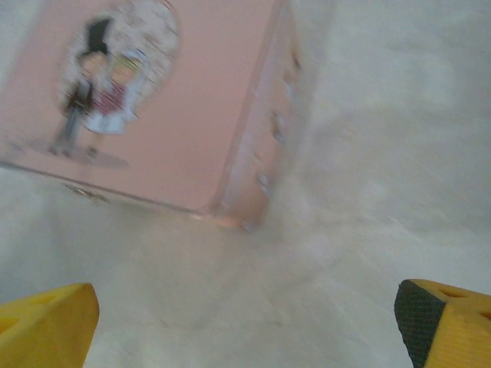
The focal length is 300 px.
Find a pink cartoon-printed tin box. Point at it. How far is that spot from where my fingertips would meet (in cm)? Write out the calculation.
Where the fingertips would meet: at (246, 298), depth ≈ 9.3 cm
Pink cartoon-printed tin box: at (147, 101), depth ≈ 21.0 cm
Forward = object depth - fingertip depth = 21.0 - 9.3 = 11.7 cm
Right of the fingertips ≈ -6.7 cm
Down from the fingertips ≈ -9.3 cm
Distance = √(forward² + right² + down²) = √(11.7² + (-6.7)² + (-9.3)²) = 16.4 cm
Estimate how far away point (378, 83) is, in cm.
25.0
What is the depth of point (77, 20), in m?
0.262
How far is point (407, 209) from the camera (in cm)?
21.7
